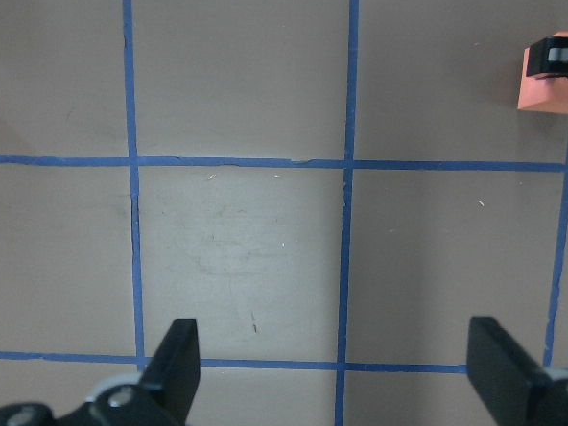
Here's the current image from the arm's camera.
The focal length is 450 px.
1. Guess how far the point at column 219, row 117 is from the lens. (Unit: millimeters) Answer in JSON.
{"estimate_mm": 495}
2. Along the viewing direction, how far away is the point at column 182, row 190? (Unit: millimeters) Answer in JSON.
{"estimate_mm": 510}
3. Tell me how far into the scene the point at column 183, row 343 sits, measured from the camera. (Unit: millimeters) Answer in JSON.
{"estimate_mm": 127}
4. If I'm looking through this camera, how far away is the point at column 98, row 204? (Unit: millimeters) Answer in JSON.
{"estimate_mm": 518}
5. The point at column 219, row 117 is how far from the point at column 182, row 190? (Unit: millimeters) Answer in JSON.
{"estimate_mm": 91}
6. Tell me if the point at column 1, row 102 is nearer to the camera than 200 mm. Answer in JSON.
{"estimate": false}
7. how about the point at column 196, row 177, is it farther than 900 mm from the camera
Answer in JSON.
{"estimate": false}
